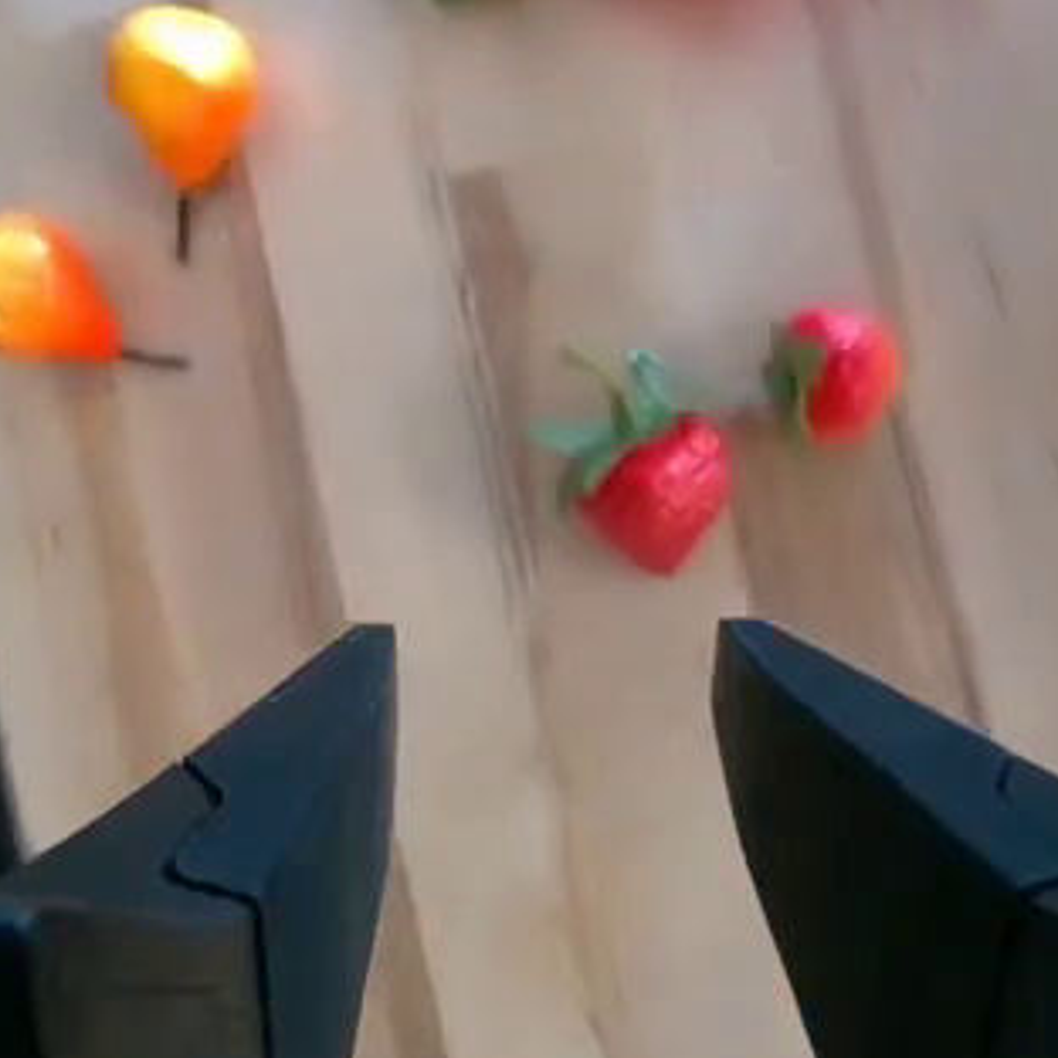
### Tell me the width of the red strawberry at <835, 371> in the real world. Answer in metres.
0.025

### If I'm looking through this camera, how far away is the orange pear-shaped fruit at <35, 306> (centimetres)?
23.0

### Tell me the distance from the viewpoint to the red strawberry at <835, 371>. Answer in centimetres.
20.9

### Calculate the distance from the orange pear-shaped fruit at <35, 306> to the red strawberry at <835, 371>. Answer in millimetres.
163

